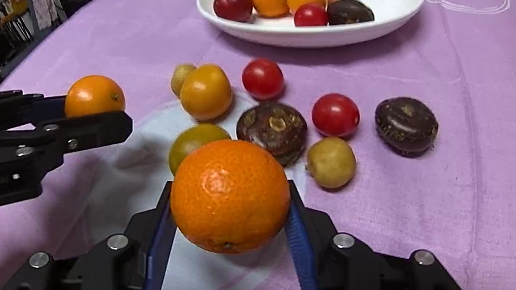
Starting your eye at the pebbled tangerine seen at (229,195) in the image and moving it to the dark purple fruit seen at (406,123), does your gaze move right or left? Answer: Right.
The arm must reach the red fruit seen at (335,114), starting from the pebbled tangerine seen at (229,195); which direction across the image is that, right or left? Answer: Right.
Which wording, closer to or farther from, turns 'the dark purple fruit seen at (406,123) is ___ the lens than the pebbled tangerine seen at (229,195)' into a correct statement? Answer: Farther from.
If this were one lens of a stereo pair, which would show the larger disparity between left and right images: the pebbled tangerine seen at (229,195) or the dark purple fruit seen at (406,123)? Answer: The pebbled tangerine.
